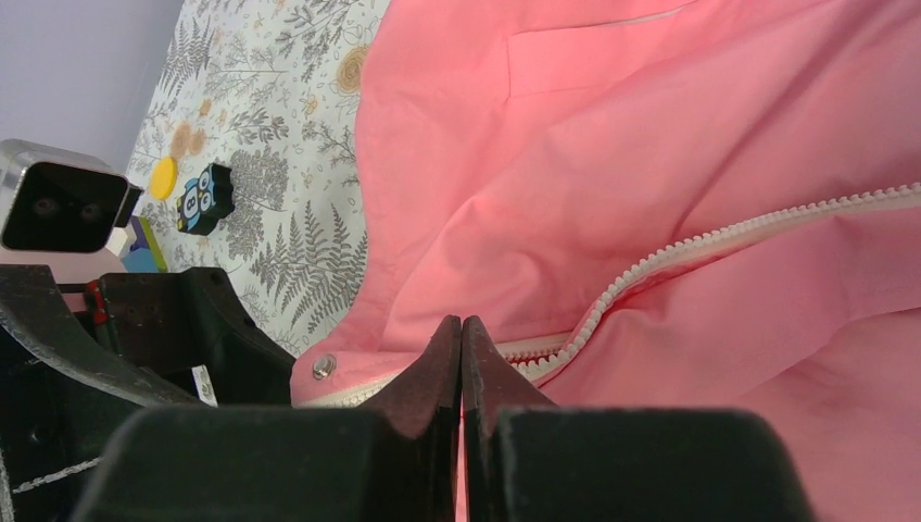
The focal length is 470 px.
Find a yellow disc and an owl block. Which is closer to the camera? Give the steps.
Yellow disc: pixel (167, 168), depth ≈ 52.1 cm
Owl block: pixel (205, 200), depth ≈ 43.0 cm
Compare the depths: 43.0 < 52.1
Answer: owl block
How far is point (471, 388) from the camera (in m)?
0.089
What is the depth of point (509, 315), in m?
0.208
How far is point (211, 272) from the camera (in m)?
0.247
